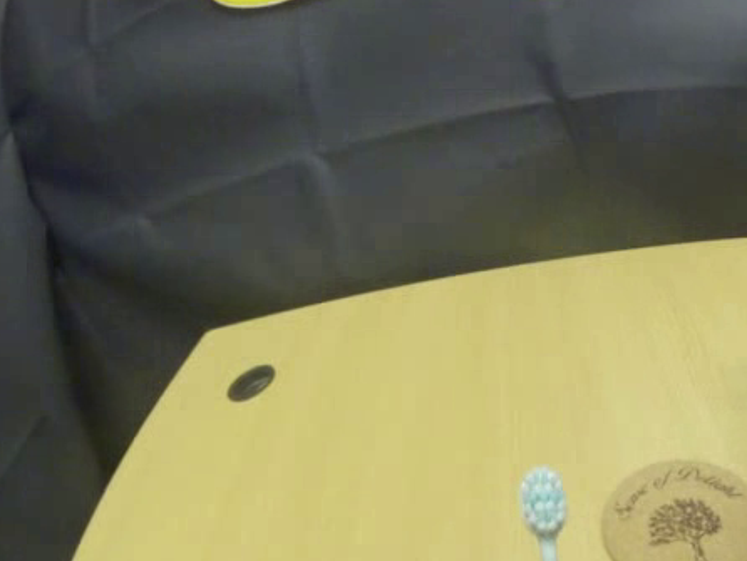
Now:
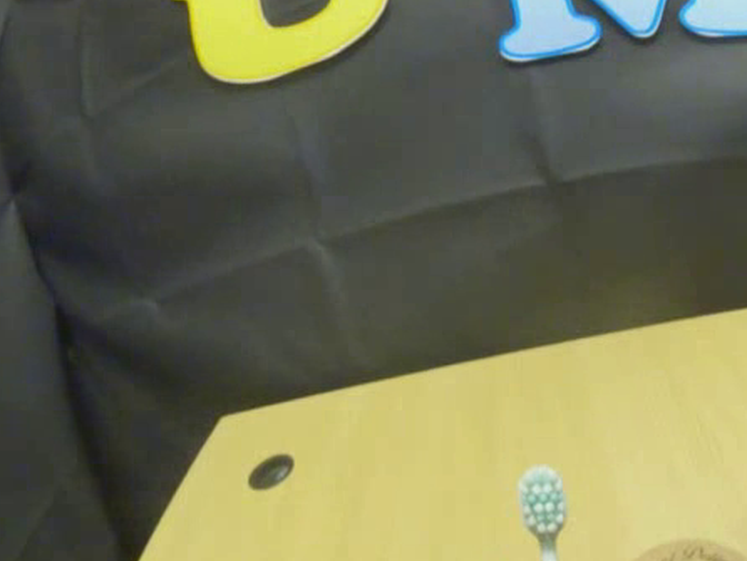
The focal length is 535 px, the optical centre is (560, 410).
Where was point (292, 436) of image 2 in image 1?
[275, 346]
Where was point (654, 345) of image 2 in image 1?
[657, 267]
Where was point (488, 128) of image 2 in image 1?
[497, 44]
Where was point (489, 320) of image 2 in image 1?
[487, 238]
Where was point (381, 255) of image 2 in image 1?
[378, 169]
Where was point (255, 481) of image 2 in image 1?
[234, 393]
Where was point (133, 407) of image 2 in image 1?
[117, 324]
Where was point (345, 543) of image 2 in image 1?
[322, 455]
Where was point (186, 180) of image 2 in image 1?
[183, 98]
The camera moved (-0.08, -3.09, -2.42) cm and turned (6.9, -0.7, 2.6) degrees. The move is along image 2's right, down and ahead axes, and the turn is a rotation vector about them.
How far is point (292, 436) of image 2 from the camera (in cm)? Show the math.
In image 1: (275, 346)
Lens distortion: too large to triangulate
Depth: about 59.1 cm
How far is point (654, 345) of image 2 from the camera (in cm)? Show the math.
In image 1: (657, 267)
Lens distortion: too large to triangulate
Depth: about 62.7 cm
